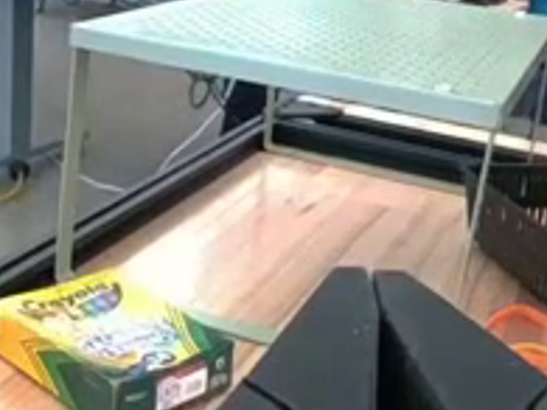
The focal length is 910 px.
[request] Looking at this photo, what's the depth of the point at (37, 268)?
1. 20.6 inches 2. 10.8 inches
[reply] 1. 20.6 inches
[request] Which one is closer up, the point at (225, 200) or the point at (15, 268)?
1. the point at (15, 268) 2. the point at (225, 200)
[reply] 1. the point at (15, 268)
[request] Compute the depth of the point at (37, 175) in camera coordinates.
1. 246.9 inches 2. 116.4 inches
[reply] 2. 116.4 inches
